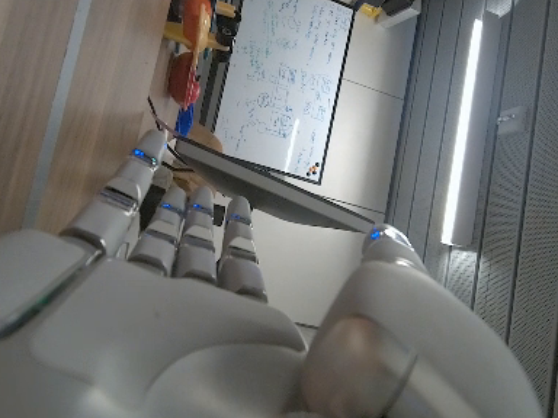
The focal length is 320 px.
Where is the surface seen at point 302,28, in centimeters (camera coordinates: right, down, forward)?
(15.0, -108.7, 207.5)

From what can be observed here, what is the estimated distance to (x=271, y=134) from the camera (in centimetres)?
204.8

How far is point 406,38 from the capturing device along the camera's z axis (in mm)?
2519

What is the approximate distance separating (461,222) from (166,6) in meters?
1.739

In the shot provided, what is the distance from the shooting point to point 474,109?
5.805 ft

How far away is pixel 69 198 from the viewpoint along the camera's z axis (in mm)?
269

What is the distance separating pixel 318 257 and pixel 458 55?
1.511m

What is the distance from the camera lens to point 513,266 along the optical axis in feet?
4.936

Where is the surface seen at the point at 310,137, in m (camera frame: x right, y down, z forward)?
(0.199, -0.438, 2.115)

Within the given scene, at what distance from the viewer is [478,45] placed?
177.2 cm

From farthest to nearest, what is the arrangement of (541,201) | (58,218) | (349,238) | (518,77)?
(349,238) → (518,77) → (541,201) → (58,218)

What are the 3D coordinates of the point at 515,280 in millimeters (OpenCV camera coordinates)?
(1037, 292, 1487)

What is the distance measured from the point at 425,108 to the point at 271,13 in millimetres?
1213

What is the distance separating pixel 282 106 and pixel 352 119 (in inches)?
25.02

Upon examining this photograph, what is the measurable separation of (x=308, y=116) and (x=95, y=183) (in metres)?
1.898

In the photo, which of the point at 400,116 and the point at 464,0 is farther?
the point at 400,116

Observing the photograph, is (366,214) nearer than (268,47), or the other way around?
(268,47)

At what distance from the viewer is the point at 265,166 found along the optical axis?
80.56 inches

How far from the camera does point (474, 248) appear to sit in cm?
171.7

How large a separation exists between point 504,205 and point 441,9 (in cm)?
149.2

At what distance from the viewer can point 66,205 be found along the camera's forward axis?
0.268 metres

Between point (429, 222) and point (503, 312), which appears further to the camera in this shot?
point (429, 222)

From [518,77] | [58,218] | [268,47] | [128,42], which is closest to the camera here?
[58,218]
